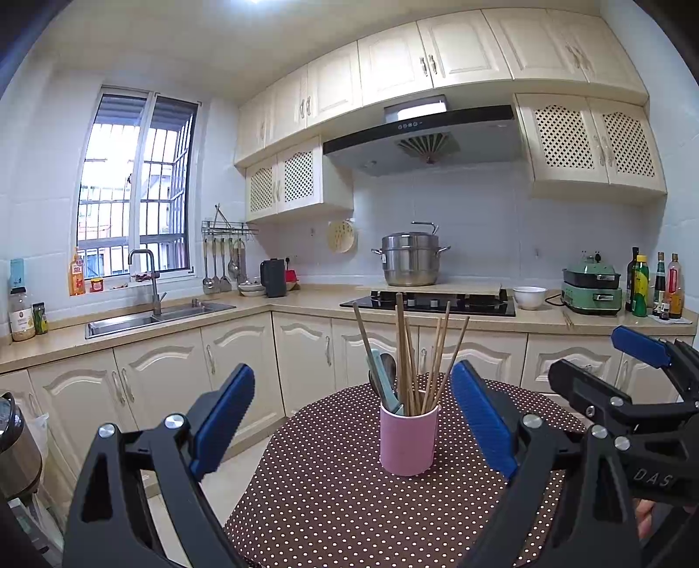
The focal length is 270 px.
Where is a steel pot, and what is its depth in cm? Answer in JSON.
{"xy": [409, 255], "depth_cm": 116.3}
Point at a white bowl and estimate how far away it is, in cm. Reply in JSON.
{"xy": [527, 296], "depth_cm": 88.3}
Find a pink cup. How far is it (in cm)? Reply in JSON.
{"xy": [409, 438], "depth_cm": 30.2}
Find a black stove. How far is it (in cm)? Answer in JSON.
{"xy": [474, 304], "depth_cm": 105.0}
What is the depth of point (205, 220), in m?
1.589
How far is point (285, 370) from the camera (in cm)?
140.6
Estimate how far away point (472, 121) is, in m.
0.790
